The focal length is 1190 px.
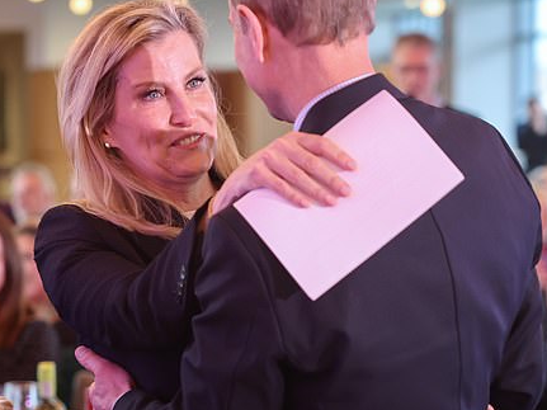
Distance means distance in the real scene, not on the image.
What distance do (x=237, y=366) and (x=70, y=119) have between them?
654 millimetres

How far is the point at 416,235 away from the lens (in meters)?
1.44

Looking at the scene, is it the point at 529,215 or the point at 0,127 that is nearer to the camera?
the point at 529,215

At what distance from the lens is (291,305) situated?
1.37 m

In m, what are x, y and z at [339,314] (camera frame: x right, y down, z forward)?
(0.08, 0.13, 1.38)

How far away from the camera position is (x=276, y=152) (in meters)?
1.44

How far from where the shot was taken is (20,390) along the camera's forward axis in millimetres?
3267

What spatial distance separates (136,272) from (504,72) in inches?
613

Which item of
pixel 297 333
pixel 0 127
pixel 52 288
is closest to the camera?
pixel 297 333

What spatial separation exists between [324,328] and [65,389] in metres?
3.02

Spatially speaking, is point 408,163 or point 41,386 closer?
point 408,163

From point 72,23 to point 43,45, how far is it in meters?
0.55

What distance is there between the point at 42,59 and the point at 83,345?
16.5 meters

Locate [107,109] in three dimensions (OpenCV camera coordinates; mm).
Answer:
(-259, -149, 1857)

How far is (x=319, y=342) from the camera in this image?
1.38m

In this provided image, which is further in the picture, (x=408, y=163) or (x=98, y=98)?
(x=98, y=98)

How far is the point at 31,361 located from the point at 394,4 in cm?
1400

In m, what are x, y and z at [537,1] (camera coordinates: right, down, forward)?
(3.58, -2.75, 15.99)

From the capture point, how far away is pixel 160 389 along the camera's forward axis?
1.64 metres

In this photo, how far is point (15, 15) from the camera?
17749 mm

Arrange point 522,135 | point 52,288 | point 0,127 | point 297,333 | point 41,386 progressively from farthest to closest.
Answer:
1. point 0,127
2. point 522,135
3. point 41,386
4. point 52,288
5. point 297,333

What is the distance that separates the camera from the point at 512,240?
1547mm

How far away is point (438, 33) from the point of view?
17.4 metres
